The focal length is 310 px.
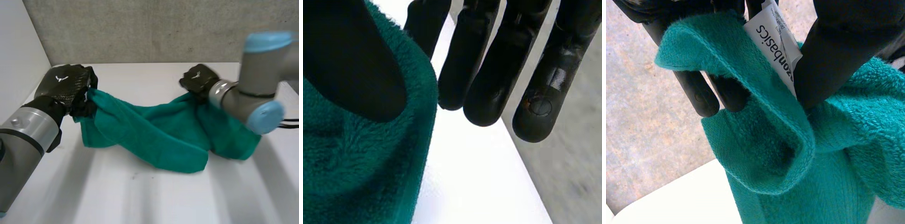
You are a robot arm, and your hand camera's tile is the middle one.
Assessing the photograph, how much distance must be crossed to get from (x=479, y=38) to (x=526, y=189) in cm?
45.6

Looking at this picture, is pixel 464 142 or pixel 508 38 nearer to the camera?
pixel 508 38

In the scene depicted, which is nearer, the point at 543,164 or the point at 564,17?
the point at 564,17

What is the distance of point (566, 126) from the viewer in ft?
1.841

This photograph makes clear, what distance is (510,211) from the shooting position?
0.482 m

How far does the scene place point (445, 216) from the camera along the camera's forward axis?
0.377 m

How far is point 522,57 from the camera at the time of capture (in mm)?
142

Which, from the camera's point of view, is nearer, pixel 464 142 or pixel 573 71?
pixel 573 71

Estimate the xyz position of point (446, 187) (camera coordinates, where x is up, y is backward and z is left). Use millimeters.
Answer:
(-101, -404, 8)

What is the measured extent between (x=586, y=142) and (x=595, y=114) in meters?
0.050

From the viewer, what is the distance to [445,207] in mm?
385

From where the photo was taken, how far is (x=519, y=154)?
0.607 m

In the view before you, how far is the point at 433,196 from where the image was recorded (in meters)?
0.380

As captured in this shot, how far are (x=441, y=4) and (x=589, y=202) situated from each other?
1.611 ft

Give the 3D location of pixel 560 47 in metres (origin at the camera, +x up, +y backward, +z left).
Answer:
(0.027, -0.131, -0.045)

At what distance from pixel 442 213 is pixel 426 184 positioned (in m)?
0.041

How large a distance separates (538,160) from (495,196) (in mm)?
153

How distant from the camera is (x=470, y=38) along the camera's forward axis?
0.153 meters

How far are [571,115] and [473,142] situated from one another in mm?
189

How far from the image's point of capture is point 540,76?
0.432 ft

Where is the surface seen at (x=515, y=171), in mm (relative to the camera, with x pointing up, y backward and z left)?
(-110, -559, -115)
